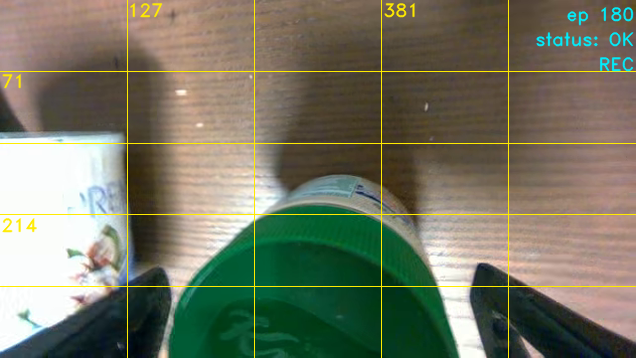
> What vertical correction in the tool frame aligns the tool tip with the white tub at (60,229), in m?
0.008 metres up
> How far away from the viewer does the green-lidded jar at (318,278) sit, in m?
roughly 0.065 metres
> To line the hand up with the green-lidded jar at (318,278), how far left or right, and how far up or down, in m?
0.001 metres to the right / 0.026 metres up
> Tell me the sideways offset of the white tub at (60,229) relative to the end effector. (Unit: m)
0.090 metres to the left
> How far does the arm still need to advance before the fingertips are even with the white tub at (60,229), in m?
roughly 0.023 metres
